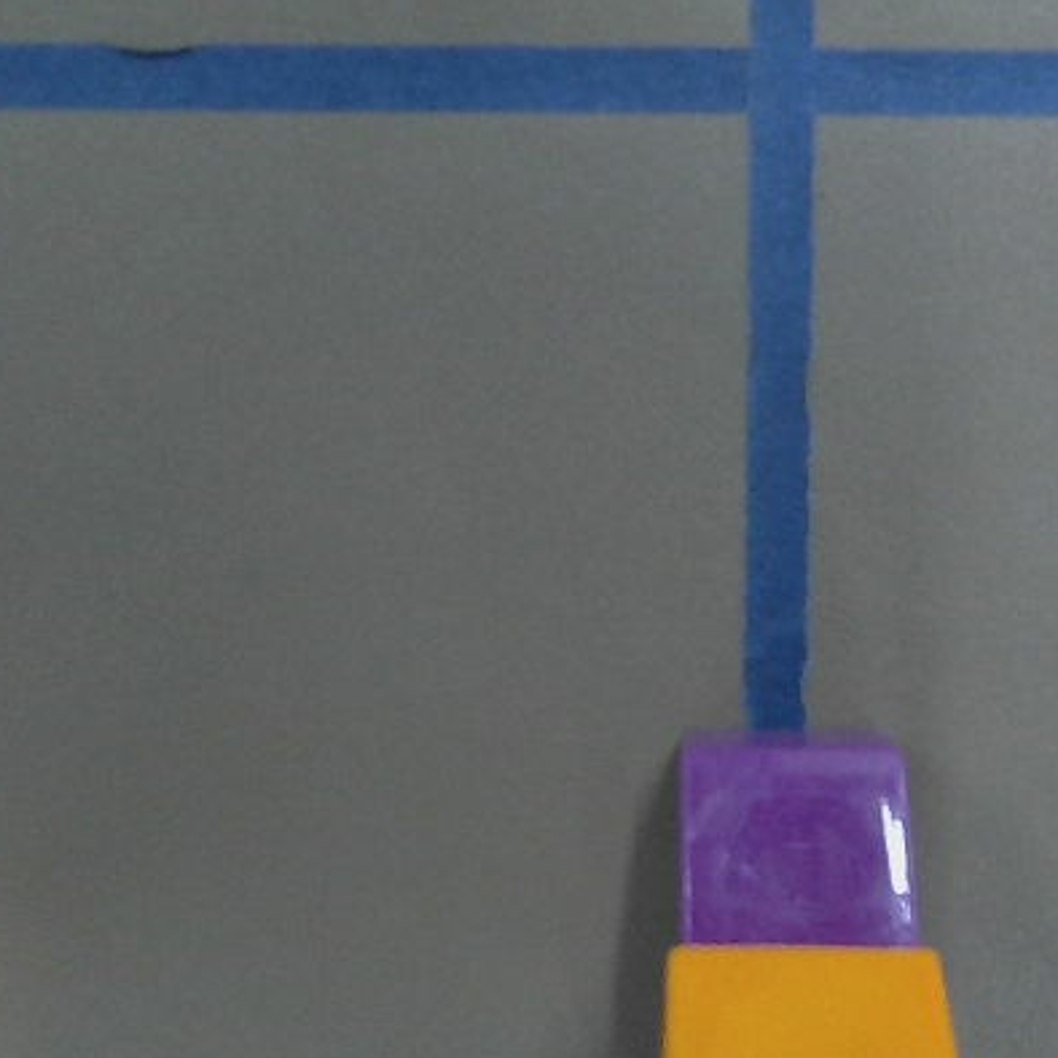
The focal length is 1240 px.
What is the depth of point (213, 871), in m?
0.193
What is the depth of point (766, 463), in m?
0.192
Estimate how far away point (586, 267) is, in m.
0.191
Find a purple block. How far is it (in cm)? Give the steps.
Pixel: (793, 817)
Edges: (683, 840), (908, 840)
Size in pixels = 908 - 683 = 225 px
True size: about 3.1 cm
Depth = focal length * true size / size in pixels = 1240 * 3.1 / 225 = 17.1 cm
